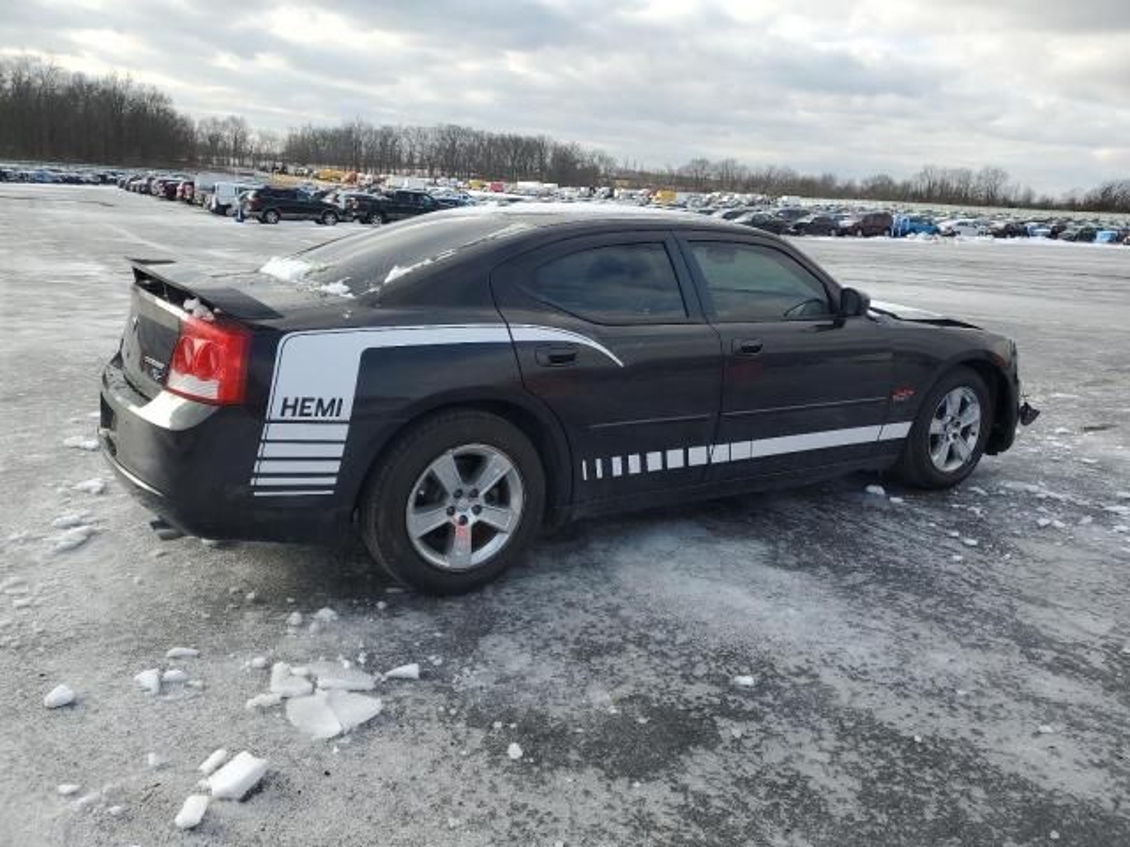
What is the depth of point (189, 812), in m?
2.537
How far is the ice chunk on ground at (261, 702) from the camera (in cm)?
310.1
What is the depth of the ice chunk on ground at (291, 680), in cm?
320.5
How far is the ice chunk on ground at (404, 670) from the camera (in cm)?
331.4
